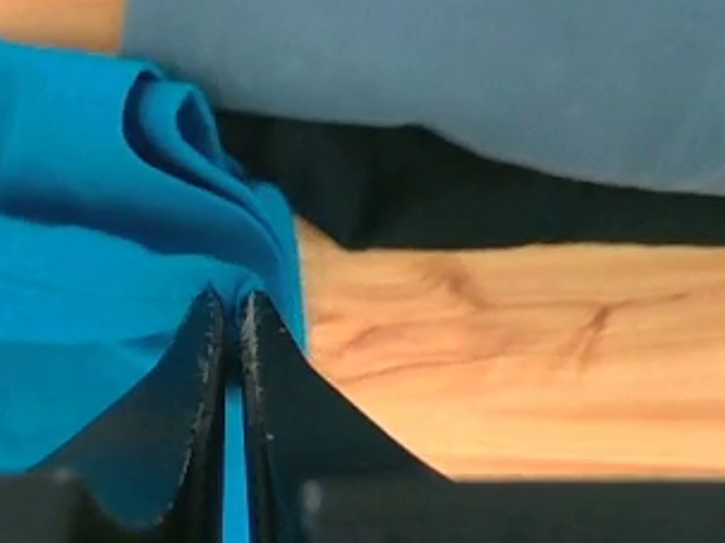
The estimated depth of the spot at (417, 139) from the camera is 20.8 cm.
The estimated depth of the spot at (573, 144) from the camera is 18.0 cm.
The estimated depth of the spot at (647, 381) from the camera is 25.7 cm.
